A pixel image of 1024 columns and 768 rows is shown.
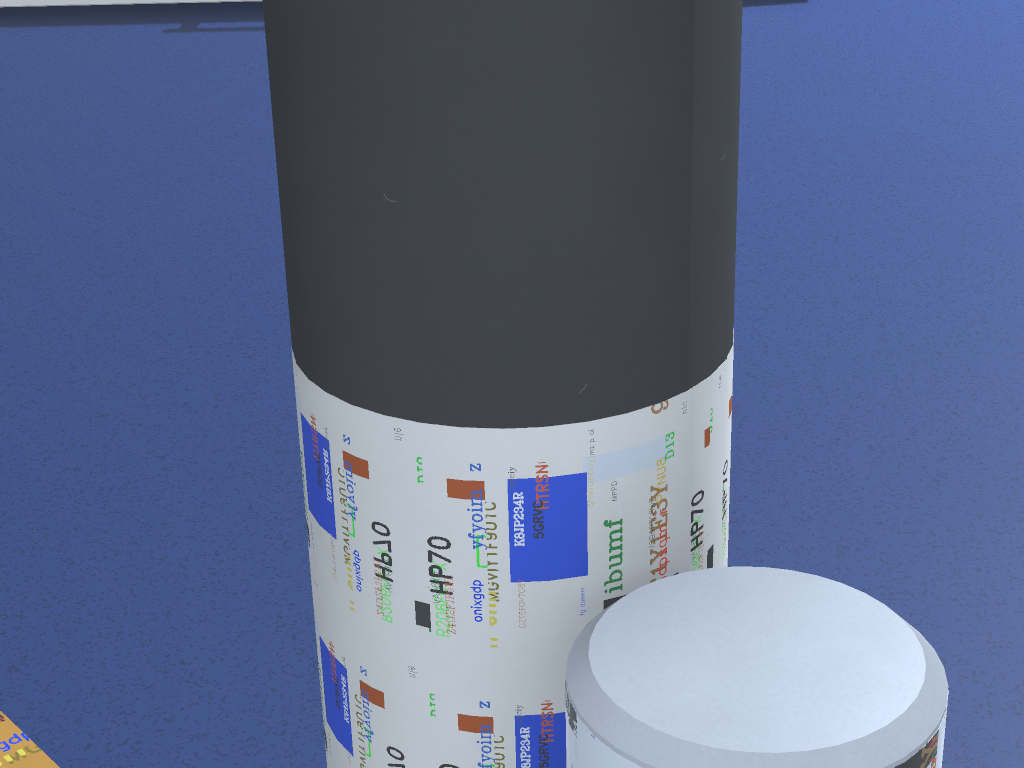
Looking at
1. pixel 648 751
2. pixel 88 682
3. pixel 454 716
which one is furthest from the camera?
pixel 88 682

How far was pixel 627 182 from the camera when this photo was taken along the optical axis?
305 mm

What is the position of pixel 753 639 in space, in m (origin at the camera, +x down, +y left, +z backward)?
(0.045, -0.042, -0.315)

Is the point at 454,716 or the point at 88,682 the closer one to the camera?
the point at 454,716

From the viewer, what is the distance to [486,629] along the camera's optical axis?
13.26 inches

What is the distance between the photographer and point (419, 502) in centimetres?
32.9

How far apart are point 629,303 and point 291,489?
1.098 ft

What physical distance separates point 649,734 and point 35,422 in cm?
44.6

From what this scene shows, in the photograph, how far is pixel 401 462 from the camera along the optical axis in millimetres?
327

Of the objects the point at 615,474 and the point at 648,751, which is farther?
the point at 615,474

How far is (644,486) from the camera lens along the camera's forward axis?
0.332 metres

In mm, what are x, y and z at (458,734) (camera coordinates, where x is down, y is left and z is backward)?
(68, 10, -349)

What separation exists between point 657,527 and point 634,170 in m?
0.071

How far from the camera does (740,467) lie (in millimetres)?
636

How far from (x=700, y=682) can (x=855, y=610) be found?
3.7 centimetres

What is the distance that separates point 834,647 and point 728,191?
84mm

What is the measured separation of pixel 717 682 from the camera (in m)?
0.303

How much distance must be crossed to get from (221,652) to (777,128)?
57.2cm

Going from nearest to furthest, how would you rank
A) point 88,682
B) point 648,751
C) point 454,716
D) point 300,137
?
point 648,751, point 300,137, point 454,716, point 88,682

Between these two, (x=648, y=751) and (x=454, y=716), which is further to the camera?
(x=454, y=716)

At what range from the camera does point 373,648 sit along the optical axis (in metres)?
0.351

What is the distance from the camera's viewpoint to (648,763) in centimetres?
29.0

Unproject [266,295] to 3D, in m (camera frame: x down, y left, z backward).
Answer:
(-0.039, 0.109, -0.798)
